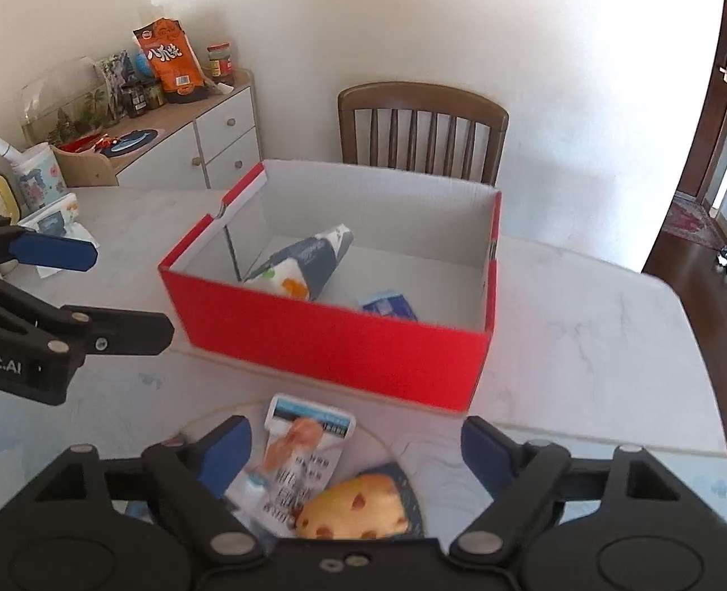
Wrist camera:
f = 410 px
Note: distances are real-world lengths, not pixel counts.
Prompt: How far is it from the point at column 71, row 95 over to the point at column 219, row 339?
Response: 87.7 centimeters

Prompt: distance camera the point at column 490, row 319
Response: 29.0 centimeters

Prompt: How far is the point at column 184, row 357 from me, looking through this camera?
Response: 40.0 centimeters

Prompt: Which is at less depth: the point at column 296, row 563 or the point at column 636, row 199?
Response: the point at column 296, row 563

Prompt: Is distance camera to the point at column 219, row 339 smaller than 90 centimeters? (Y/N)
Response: Y

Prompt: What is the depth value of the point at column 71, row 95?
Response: 75.6 centimeters

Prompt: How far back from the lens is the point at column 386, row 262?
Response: 50.2 centimeters

